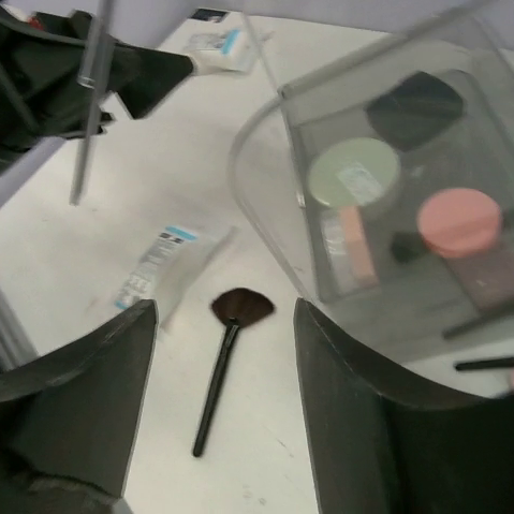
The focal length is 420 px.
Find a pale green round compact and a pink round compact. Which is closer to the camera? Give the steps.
Pale green round compact: pixel (357, 172), depth ≈ 34.9 cm
Pink round compact: pixel (460, 219), depth ≈ 30.5 cm
Comparison: 30.5 < 34.9
Closer: pink round compact
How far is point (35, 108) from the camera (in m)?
0.281
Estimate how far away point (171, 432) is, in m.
0.453
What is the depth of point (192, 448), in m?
0.435
